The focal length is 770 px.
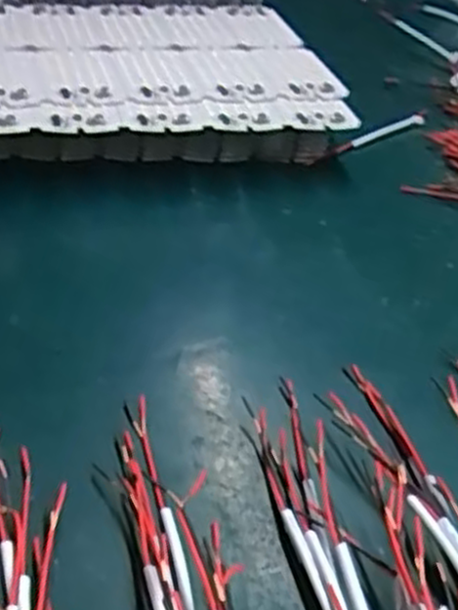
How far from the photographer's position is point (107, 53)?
55.8cm

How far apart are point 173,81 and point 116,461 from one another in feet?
0.99

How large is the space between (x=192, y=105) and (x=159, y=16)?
158 millimetres

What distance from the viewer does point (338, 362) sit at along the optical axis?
14.38 inches

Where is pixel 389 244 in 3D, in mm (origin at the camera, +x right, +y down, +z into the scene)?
(91, -33, 445)

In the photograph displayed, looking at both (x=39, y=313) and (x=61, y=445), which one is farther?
(x=39, y=313)

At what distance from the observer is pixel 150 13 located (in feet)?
2.06

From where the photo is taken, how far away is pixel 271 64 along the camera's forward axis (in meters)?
0.57

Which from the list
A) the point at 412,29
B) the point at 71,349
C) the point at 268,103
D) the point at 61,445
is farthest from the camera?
the point at 412,29

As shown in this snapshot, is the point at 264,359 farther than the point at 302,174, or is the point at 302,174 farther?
the point at 302,174

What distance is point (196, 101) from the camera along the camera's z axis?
0.51 meters

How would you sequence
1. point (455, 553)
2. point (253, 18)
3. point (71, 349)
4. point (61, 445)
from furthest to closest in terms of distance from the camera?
point (253, 18) > point (71, 349) > point (61, 445) > point (455, 553)

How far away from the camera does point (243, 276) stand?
427mm

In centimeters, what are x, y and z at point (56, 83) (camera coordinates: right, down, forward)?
(-10.6, -13.3, 50.9)

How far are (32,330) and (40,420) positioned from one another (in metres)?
0.06

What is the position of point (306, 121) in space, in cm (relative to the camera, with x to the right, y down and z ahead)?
(4.9, -11.2, 50.1)

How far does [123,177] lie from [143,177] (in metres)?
0.01

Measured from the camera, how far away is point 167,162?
1.703 feet

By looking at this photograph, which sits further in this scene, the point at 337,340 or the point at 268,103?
the point at 268,103

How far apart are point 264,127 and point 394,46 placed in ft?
0.95

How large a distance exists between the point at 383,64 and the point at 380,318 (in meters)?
0.40

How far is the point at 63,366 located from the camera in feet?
1.15

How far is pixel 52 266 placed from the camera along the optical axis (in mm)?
422
